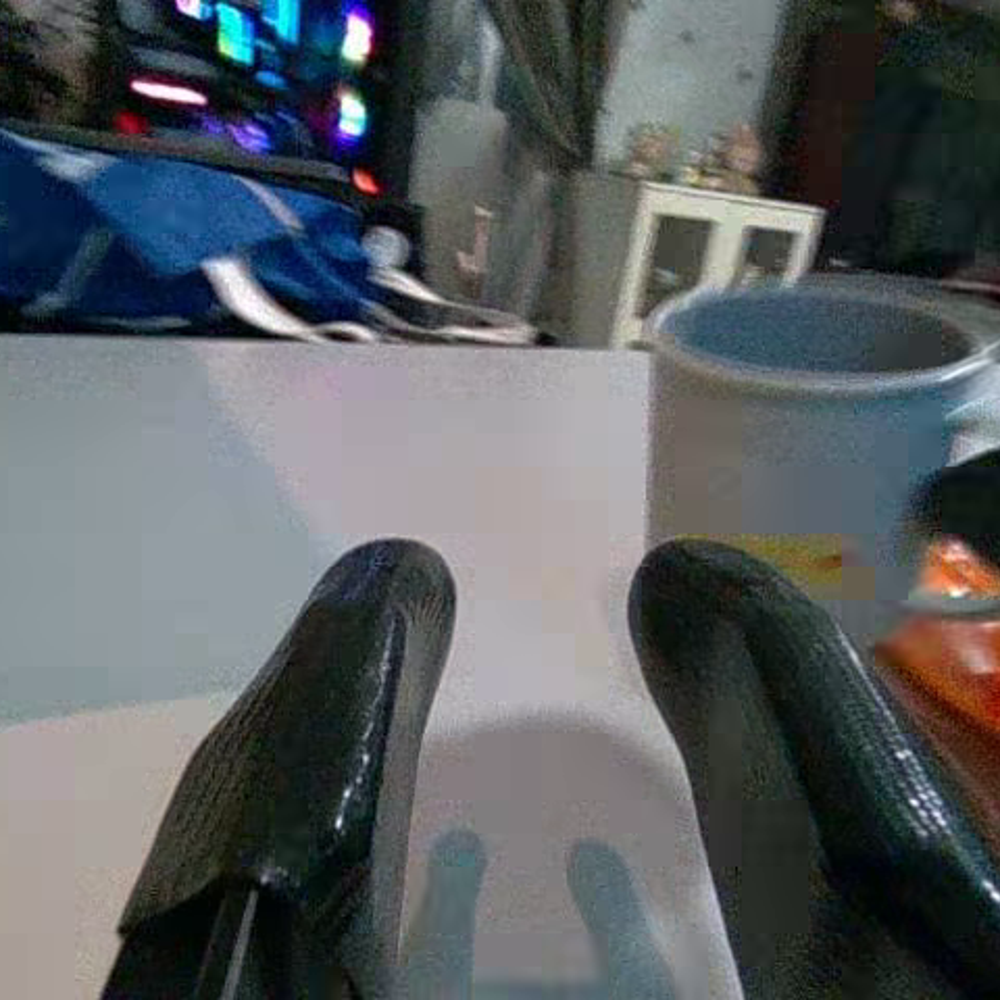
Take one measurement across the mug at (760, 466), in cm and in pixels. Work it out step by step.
Actual size ~ 7.3 cm
Opposite edges: (651, 472), (947, 458)
Size in the image = sqrt((947 - 651)**2 + (472 - 458)**2) = 296 px
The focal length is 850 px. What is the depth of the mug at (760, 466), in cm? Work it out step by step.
Distance = focal length * actual size / size in the image = 850 * 7.3 / 296 = 21.0 cm
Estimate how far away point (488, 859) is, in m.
0.221
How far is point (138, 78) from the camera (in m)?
1.089
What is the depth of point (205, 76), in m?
1.103
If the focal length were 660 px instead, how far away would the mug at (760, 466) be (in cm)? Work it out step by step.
Distance = focal length * actual size / size in the image = 660 * 7.3 / 296 = 16.3 cm
